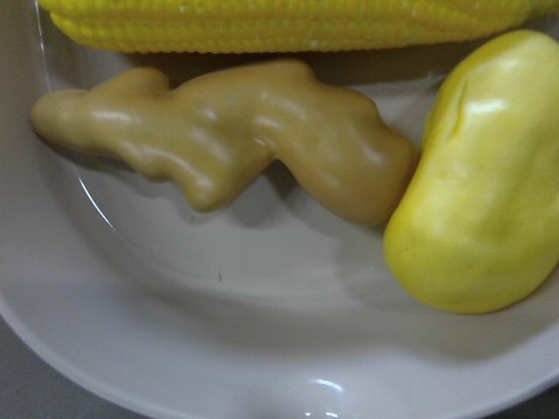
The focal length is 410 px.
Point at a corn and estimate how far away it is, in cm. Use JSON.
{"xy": [115, 25], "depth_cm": 12.7}
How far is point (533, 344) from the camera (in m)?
0.12
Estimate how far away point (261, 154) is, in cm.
13.4
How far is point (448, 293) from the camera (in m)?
0.12
